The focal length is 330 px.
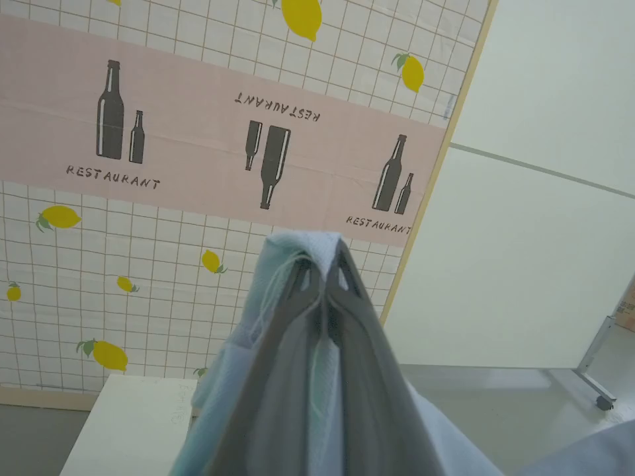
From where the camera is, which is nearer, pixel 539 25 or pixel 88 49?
pixel 88 49

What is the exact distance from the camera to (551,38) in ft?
2.38

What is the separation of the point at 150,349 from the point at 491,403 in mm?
1332

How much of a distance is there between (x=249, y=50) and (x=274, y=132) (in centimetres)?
16.0

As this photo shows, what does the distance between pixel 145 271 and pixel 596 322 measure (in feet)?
5.23

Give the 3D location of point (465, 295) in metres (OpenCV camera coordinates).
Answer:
(0.505, 0.194, 1.116)

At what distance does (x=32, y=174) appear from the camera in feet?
2.07

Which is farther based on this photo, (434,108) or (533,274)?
(533,274)

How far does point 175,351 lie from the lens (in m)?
0.84

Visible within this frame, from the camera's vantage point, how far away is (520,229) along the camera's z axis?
1044 millimetres

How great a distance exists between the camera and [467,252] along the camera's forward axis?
1.05 metres

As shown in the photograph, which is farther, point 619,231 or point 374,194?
point 619,231

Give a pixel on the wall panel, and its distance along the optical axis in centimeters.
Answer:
(88,131), 61.6 centimeters

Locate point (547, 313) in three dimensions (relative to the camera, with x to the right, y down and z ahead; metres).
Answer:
(0.849, 0.277, 1.197)

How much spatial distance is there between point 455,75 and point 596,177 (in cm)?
69.9

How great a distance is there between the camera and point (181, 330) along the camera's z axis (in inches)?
32.19

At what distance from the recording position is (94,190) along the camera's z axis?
2.167 ft

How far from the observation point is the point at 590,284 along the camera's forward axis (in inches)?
46.22
